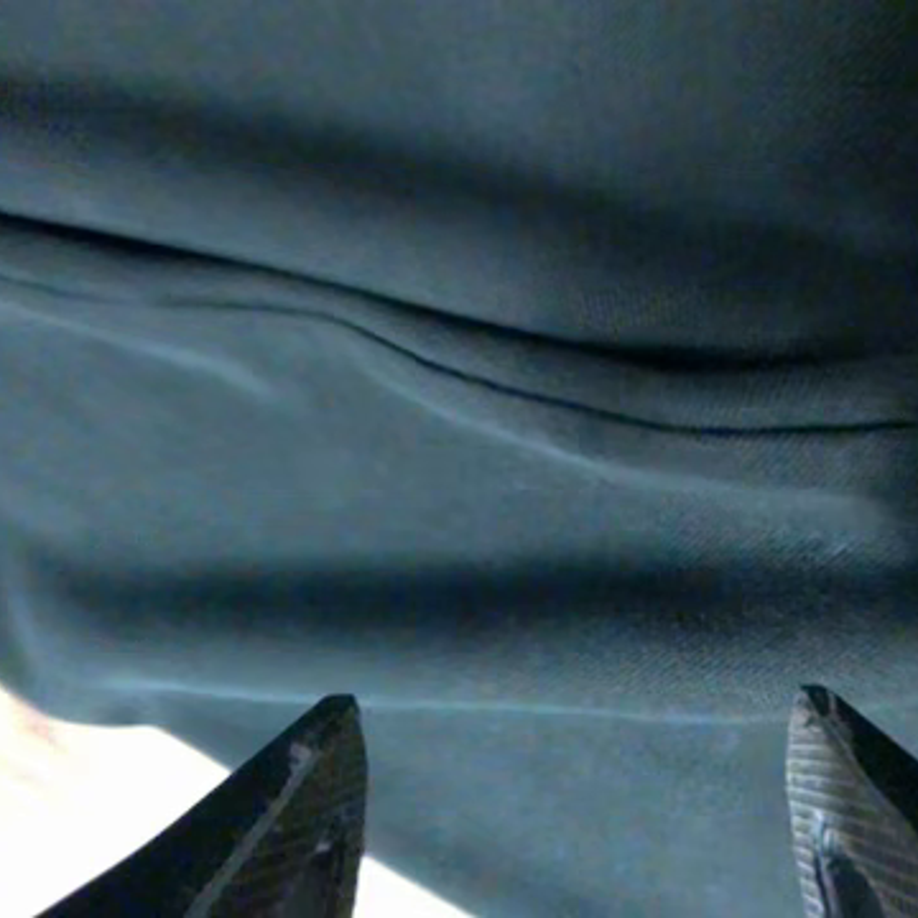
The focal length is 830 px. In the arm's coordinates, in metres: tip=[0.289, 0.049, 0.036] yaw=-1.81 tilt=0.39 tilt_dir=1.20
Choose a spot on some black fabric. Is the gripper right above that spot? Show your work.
Black fabric: pixel (473, 360)
Where the gripper would land: (688, 556)
Gap right in the image ~ -0.037 m
Gap up in the image ~ 0.031 m
Image right, in the arm's axes = (cos(yaw), sin(yaw)) = (cos(-1.81), sin(-1.81)) = (-0.237, -0.972)
Image up, in the arm's axes = (-sin(yaw), cos(yaw)) = (0.972, -0.237)
Move = gap right * image right + gap up * image up = -0.037 * (-0.237, -0.972) + 0.031 * (0.972, -0.237) = (0.039, 0.029) m
New position = tip + move = (0.289, 0.049) + (0.039, 0.029) = (0.328, 0.078) m
Length of the move = sqrt(0.039**2 + 0.029**2) = 0.049 m
Lined up (within 0.02 m)? 0.049 >= 0.02, so no
